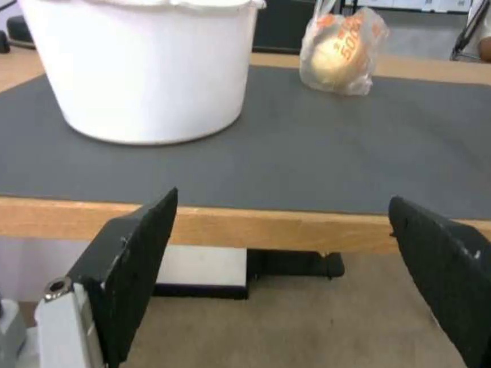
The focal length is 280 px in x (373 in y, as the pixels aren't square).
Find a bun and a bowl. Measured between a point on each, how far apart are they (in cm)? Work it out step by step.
Bun: at (338, 54), depth ≈ 40.5 cm
Bowl: at (142, 68), depth ≈ 22.7 cm
Gap in the image plane ≈ 22.6 cm
Depth gap = 40.5 - 22.7 = 17.8 cm
Distance = √(gap in the image plane² + depth gap²) = √(22.6² + 17.8²) = 28.8 cm
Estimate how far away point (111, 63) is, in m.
0.224
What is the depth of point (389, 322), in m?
1.145
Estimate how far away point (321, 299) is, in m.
1.198
